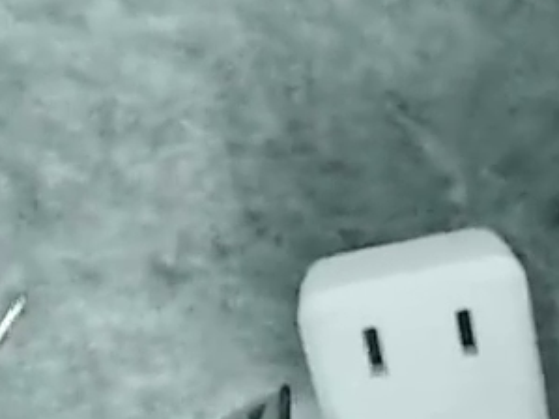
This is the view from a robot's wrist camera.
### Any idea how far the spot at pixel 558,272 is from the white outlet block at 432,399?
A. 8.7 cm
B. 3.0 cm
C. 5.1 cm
B

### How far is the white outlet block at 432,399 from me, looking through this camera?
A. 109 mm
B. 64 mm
A

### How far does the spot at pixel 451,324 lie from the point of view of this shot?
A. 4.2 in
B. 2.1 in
A

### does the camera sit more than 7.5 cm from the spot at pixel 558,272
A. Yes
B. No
A

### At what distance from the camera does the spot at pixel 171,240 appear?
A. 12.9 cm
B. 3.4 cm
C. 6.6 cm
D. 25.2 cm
A

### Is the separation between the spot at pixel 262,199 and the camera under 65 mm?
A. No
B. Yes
A

